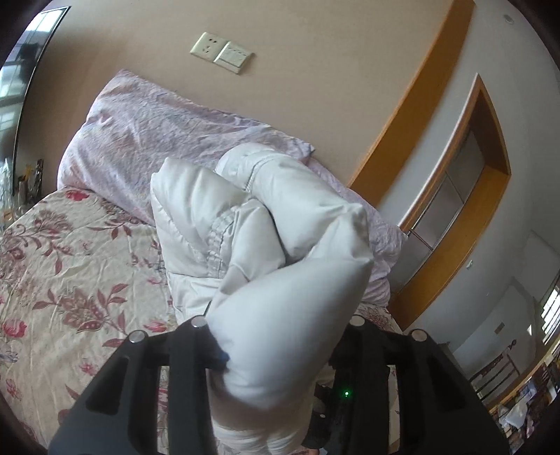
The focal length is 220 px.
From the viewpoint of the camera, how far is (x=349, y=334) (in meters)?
0.077

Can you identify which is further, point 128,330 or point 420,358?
point 128,330

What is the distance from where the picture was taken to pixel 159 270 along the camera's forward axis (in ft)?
1.161

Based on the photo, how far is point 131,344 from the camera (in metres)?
0.059

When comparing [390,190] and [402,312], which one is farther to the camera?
[402,312]

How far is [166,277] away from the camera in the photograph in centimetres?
35.0

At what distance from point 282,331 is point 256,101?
24.63 inches

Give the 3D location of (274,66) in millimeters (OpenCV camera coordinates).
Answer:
(-13, -473, 496)

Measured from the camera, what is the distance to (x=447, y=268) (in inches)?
51.82

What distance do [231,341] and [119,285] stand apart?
0.317 meters

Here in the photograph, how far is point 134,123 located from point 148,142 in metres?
0.065

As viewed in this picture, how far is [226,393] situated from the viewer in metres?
0.065

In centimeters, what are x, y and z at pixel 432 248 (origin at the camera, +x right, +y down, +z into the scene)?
(129.8, 16.7, 147.2)

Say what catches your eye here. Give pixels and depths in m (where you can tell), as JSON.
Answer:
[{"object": "bed", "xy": [63, 266]}, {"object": "beige wall", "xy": [315, 87], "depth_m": 0.543}]

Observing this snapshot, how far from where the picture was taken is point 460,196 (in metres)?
1.269

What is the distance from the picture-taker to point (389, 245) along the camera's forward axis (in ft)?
2.391

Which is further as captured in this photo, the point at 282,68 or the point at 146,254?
the point at 282,68

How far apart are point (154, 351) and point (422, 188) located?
1.029 meters
